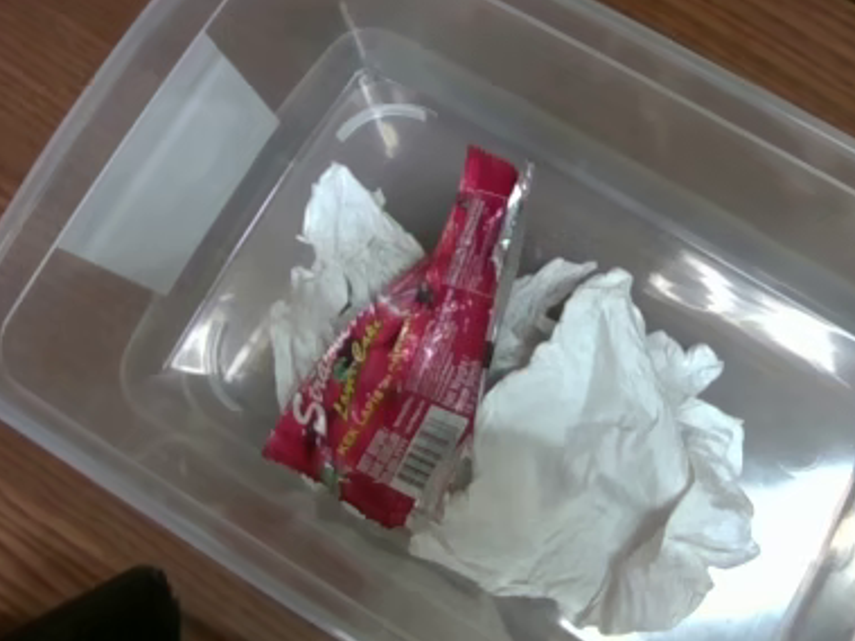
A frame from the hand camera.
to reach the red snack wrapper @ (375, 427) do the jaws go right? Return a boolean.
False

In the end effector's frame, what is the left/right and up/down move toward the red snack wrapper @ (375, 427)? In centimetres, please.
left by 5.5, down by 6.9

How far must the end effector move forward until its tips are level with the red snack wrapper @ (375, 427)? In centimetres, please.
15.3

